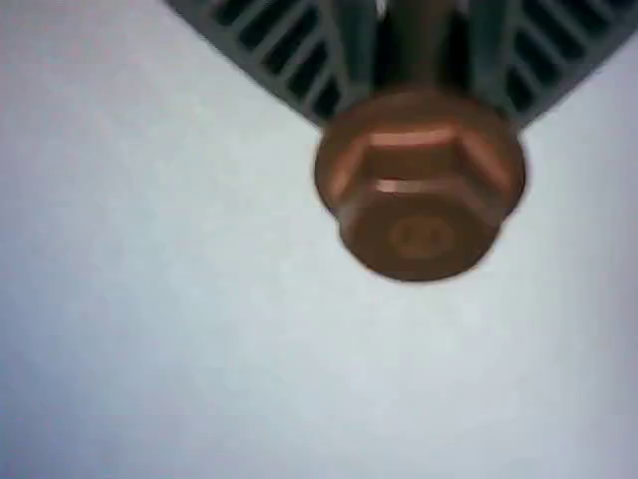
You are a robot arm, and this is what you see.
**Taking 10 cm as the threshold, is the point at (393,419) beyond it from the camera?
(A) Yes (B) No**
A

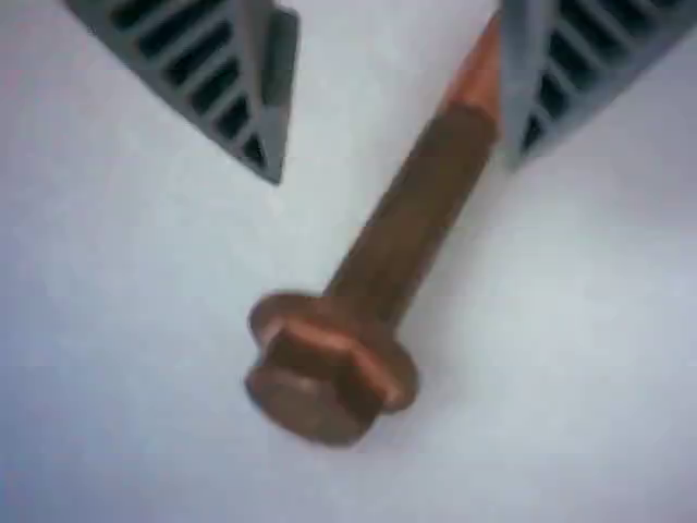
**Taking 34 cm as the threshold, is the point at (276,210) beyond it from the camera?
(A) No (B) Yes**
A

